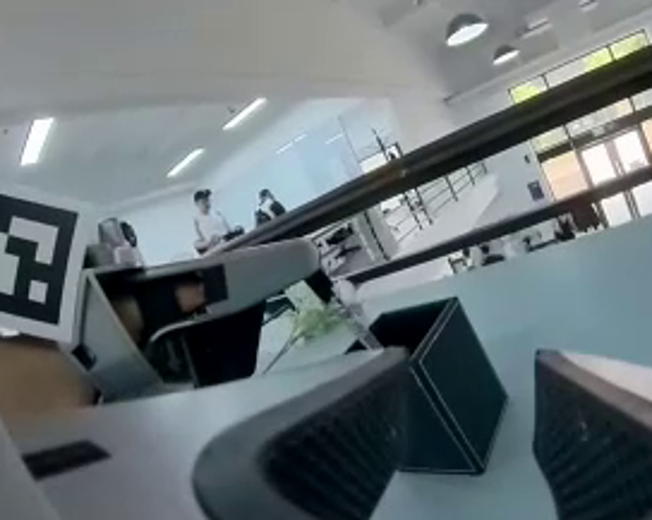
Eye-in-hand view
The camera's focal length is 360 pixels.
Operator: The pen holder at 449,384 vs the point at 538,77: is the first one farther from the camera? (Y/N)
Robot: N
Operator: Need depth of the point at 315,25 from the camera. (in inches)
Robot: about 163.6 in
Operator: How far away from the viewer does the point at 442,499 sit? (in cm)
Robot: about 27.5 cm
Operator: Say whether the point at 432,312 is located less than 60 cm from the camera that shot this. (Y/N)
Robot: Y
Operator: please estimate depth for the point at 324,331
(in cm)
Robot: about 80.6 cm
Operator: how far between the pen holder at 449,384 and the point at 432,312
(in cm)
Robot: about 7.4 cm
